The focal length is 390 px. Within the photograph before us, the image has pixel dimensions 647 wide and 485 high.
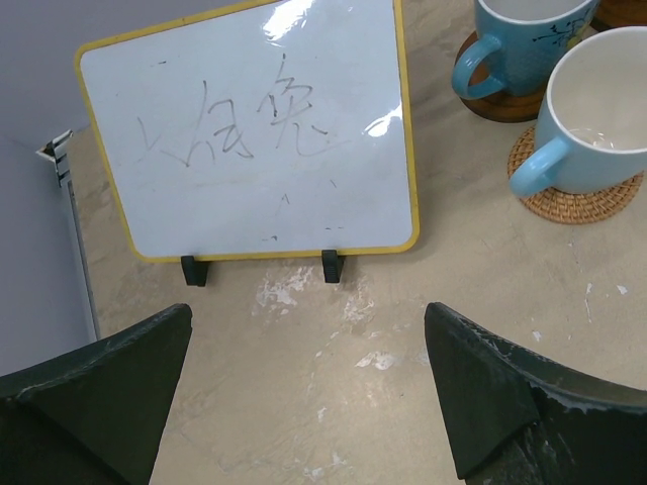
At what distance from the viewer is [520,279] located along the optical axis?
1.067 feet

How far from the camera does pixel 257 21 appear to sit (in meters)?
0.306

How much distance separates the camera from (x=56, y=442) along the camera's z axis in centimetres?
7.3

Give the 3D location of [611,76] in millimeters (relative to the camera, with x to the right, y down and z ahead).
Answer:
(192, -116, 265)

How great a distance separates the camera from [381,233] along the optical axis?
33.5 centimetres

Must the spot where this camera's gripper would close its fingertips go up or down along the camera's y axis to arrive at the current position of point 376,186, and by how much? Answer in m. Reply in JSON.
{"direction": "up", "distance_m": 0.074}

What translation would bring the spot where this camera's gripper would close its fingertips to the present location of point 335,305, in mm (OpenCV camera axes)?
(14, 31, 220)

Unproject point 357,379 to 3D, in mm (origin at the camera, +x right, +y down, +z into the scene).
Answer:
(25, 118, 346)

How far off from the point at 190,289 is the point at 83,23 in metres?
0.336

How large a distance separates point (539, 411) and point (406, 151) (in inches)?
10.25

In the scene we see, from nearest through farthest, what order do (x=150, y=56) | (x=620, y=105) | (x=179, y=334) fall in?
(x=179, y=334) → (x=620, y=105) → (x=150, y=56)

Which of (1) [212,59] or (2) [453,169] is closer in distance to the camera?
(1) [212,59]

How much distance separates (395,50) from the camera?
0.287 meters

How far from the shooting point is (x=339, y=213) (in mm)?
340

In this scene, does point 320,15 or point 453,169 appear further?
point 453,169

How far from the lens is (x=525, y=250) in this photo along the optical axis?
32.9 cm

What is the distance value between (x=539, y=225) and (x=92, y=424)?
1.120ft

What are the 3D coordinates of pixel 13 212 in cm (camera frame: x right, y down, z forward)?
(-39.2, -4.1, 48.3)

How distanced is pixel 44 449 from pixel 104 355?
0.081 ft

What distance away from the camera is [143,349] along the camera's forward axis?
10.7 cm

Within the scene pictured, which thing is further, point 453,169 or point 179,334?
point 453,169

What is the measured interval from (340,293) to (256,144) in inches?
6.06

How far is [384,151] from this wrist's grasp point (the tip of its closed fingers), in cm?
19.9

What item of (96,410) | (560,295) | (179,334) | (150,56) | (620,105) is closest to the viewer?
(96,410)

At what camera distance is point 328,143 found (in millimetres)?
323

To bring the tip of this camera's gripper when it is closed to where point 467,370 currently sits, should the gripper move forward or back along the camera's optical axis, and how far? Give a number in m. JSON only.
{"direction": "back", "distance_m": 0.044}
